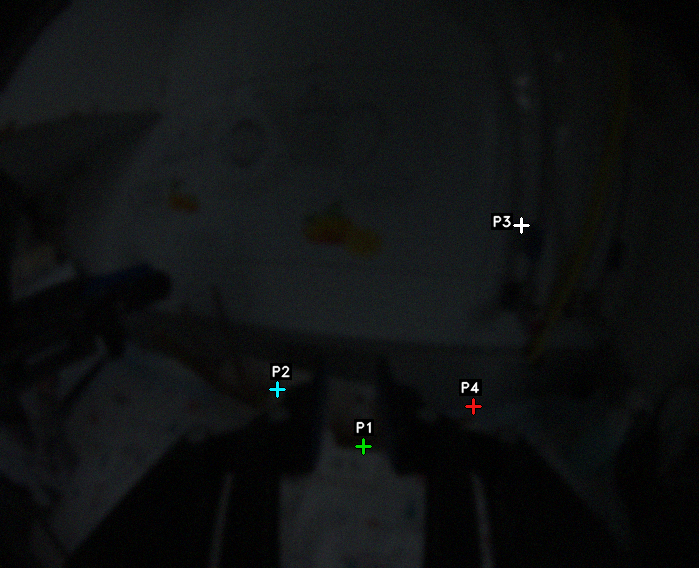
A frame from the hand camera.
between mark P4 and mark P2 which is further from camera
Mark P4

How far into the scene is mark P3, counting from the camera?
Roughly 276 mm

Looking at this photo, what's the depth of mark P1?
Roughly 239 mm

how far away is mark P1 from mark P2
Roughly 115 mm

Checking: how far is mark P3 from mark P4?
Roughly 296 mm

